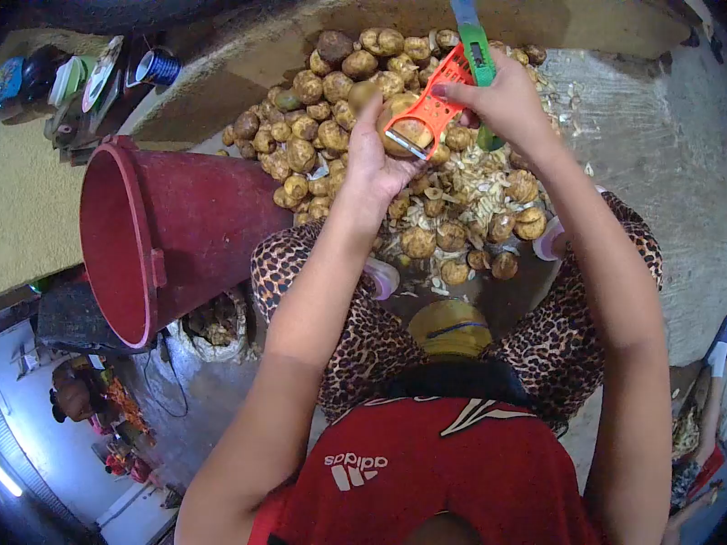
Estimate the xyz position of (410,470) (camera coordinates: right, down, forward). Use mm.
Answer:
(36, 152, 174)

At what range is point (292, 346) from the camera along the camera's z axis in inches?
11.21

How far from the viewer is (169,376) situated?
1.28 meters

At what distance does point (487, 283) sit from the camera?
28.50 inches

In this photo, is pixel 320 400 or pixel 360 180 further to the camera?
pixel 320 400

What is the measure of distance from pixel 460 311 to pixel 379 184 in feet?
1.66

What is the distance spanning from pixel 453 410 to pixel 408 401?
4.9 centimetres

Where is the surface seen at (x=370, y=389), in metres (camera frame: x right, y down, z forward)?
(0.010, 0.166, 0.377)

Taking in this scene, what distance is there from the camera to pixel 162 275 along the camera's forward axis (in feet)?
1.17

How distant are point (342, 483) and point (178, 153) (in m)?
0.63

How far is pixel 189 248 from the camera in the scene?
1.467ft

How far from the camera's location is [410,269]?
75.9 centimetres

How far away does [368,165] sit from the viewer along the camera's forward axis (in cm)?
27.2

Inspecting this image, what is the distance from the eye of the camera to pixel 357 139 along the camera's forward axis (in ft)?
0.88

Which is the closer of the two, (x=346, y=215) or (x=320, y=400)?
(x=346, y=215)

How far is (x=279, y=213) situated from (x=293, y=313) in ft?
1.75

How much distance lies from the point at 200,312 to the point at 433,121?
3.321 feet

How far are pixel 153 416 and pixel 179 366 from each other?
38.32 inches

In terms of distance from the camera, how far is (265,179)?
712mm

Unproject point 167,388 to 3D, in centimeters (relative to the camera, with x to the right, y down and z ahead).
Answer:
(-123.6, 73.4, 133.5)
